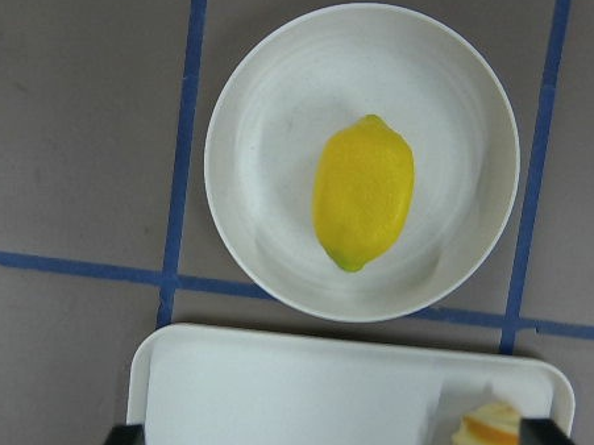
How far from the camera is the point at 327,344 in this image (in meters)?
0.423

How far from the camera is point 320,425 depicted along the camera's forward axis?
1.413 feet

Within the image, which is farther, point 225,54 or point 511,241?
point 511,241

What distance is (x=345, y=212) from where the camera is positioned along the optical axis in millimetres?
354

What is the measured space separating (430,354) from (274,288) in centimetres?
12.2

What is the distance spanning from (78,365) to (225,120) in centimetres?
19.8

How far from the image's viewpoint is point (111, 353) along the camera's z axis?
1.374 feet

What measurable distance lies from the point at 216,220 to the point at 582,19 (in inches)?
10.78

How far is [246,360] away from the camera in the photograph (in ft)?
1.382

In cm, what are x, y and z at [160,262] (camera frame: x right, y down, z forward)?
(-9.3, 2.7, 41.2)

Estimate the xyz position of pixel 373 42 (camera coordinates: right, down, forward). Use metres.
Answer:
(0.049, -0.115, 0.391)

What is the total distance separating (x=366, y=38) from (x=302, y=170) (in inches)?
3.68

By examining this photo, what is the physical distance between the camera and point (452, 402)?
0.433 m

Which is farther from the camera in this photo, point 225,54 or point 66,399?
point 66,399

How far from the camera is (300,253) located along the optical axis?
41.1 cm

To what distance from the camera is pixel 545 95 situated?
41.1 cm

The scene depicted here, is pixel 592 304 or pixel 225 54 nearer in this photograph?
pixel 225 54

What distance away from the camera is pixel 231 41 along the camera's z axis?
39.4 cm

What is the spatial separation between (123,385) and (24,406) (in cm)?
7.0

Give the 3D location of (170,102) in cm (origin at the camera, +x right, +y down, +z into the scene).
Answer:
(-8.3, -7.9, 39.8)

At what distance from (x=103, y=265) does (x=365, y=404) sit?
0.673ft
